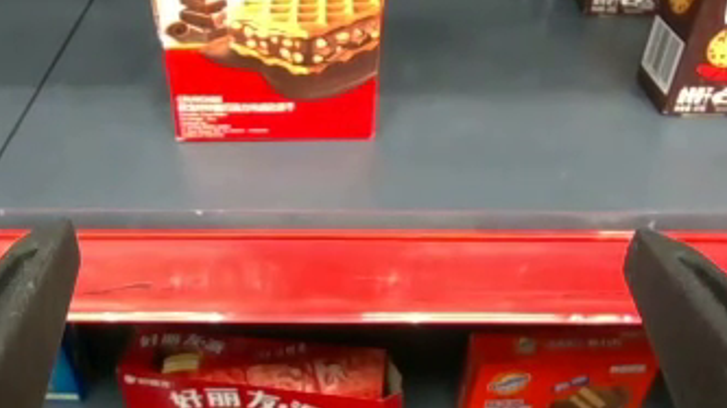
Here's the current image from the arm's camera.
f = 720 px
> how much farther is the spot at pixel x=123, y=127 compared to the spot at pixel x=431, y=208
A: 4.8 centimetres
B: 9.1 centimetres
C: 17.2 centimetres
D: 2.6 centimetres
A
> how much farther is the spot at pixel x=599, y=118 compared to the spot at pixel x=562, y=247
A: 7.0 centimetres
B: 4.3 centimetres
A
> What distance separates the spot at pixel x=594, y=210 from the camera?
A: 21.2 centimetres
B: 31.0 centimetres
B
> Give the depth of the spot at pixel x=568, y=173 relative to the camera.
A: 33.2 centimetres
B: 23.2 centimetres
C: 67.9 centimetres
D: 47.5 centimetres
A
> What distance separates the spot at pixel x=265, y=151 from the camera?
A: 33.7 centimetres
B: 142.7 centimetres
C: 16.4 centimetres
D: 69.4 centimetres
A
